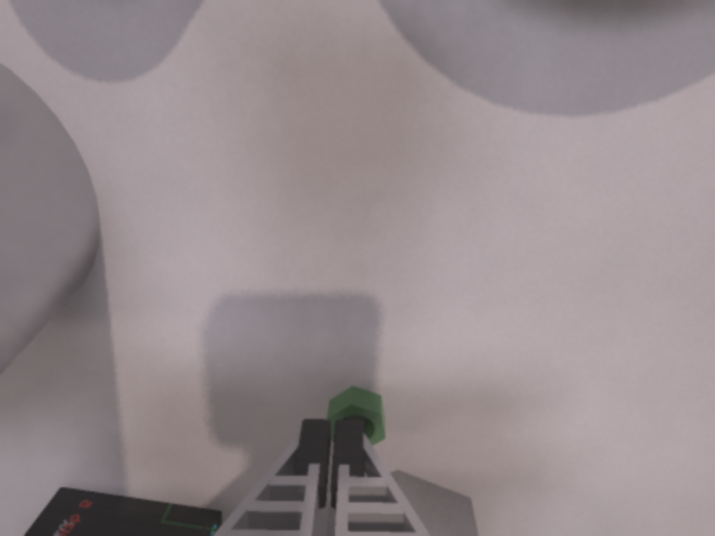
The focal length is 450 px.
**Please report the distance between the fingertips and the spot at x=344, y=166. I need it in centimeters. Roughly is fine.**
6 cm

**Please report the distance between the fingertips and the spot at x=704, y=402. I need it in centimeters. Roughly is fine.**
9 cm

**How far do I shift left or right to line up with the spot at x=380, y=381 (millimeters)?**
right: 11 mm

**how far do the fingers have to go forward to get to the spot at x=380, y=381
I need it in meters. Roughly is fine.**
0.01 m

